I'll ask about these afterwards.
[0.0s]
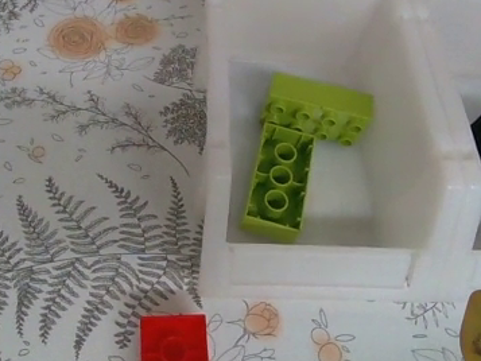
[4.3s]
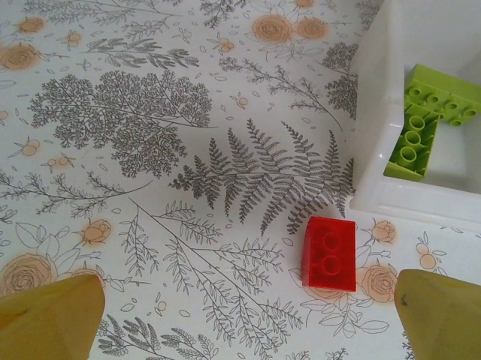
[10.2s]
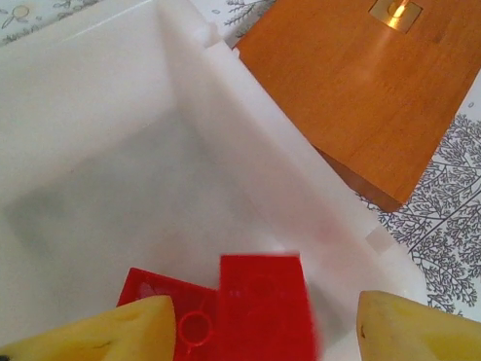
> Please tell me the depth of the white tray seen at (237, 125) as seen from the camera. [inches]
5.6
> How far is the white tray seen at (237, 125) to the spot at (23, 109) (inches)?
3.1
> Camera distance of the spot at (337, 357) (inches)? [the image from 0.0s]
11.4
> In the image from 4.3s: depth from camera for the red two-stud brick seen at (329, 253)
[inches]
7.9
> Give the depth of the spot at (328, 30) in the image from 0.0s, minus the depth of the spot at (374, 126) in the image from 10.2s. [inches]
5.7
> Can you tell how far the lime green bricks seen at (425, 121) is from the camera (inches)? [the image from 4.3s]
9.8
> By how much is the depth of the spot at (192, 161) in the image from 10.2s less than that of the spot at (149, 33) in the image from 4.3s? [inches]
3.4
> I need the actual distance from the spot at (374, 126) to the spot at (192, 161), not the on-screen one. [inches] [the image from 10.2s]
3.8
